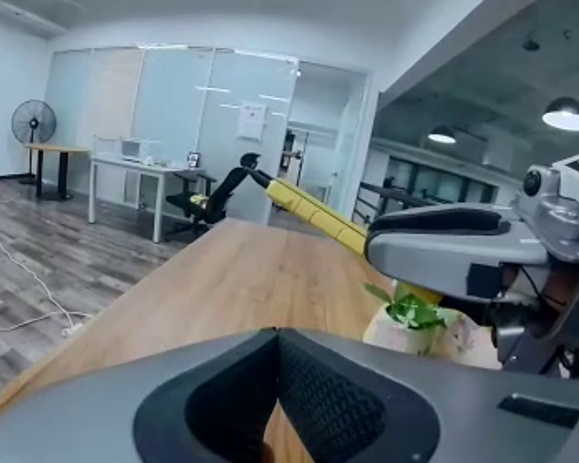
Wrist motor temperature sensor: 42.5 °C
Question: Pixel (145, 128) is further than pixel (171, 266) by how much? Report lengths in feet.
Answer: 8.5 ft

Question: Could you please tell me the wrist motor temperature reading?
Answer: 42.5 °C

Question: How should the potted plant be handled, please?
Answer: Hold it gently by the pot, keeping it upright.

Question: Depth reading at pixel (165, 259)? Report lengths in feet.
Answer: 7.1 ft

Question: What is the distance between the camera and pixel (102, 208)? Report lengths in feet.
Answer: 9.9 ft

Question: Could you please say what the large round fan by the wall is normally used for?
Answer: Moving air to cool the room.

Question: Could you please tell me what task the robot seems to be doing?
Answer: The robot seems to be working at a wooden table, reaching over it with its arm and gripper.

